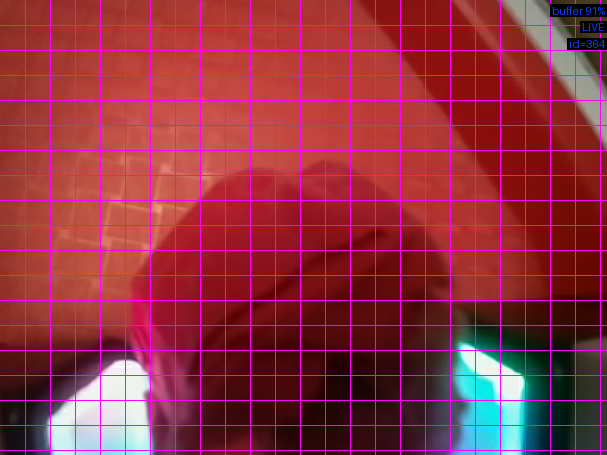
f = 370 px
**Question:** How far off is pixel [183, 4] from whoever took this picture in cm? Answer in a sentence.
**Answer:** From the viewpoint of this photo, pixel [183, 4] is 8.1 cm away.

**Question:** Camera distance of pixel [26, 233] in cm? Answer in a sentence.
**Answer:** Seen from the camera, pixel [26, 233] lies at a depth of 6.9 cm.

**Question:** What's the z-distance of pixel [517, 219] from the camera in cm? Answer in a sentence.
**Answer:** The distance between the lens and pixel [517, 219] is 8.6 cm.

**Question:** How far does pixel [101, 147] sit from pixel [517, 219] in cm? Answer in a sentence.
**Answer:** Pixel [517, 219] and pixel [101, 147] are 9.5 cm apart.

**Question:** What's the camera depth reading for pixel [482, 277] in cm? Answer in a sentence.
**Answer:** The distance from the camera to pixel [482, 277] is 8.5 cm.

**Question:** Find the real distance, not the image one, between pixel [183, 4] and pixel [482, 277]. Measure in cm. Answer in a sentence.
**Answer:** The segment joining pixel [183, 4] and pixel [482, 277] has a length of 9.4 cm.

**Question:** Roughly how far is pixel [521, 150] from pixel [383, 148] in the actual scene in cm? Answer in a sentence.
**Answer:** A string stretched from pixel [521, 150] to pixel [383, 148] would measure 2.9 cm.

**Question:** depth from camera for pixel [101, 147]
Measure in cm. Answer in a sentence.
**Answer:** Pixel [101, 147] is at a depth of 7.4 cm.

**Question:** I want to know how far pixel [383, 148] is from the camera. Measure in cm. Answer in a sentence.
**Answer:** Pixel [383, 148] has a depth from the camera of 8.5 cm.

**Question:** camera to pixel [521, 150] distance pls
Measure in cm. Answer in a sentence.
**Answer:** The depth of pixel [521, 150] is 7.6 cm.

